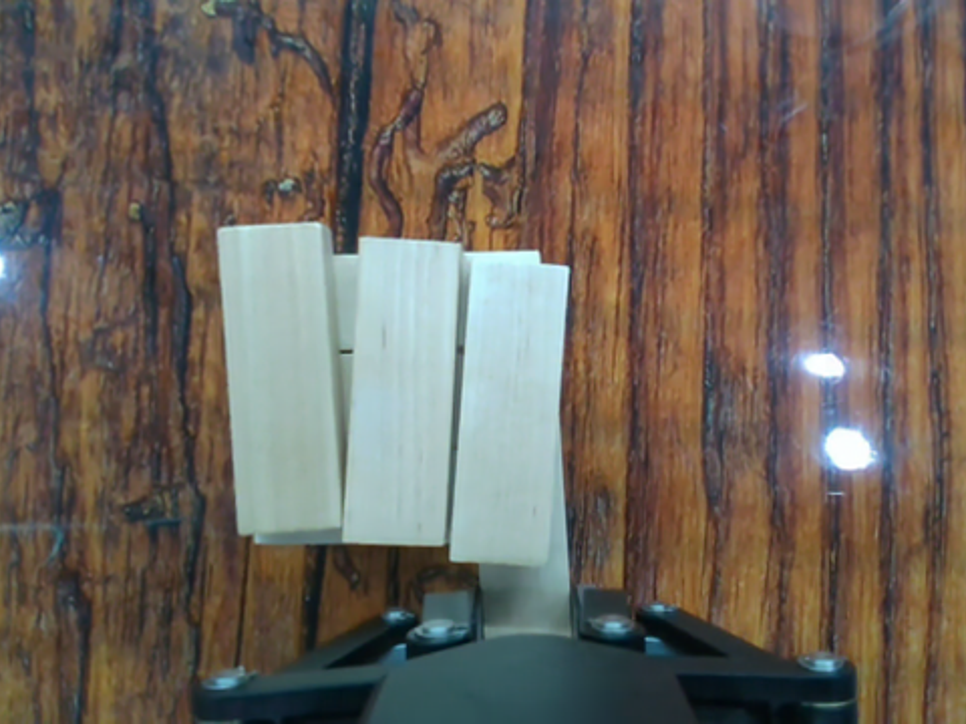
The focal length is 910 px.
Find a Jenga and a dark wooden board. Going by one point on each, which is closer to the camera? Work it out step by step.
Jenga: at (395, 393), depth ≈ 22.4 cm
Dark wooden board: at (858, 240), depth ≈ 32.2 cm
Depths: 22.4 < 32.2
Closer: Jenga
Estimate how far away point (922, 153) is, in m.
0.32
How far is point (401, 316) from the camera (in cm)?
22.4
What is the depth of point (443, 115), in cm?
31.4
